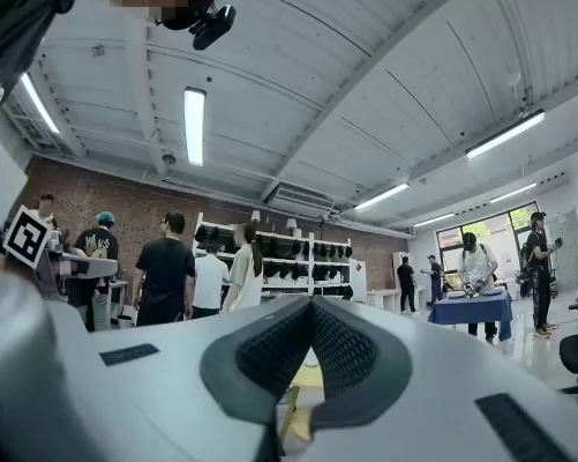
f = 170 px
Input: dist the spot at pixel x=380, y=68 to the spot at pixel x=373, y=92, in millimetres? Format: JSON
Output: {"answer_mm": 420}
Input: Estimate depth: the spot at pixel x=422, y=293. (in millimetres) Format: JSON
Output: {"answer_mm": 4645}
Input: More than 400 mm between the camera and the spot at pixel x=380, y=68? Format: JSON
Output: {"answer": true}
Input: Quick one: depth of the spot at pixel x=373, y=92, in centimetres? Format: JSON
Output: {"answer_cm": 135.1}
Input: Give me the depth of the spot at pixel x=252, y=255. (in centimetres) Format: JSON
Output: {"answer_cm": 164.9}
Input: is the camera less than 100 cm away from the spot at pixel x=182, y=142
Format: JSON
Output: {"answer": false}
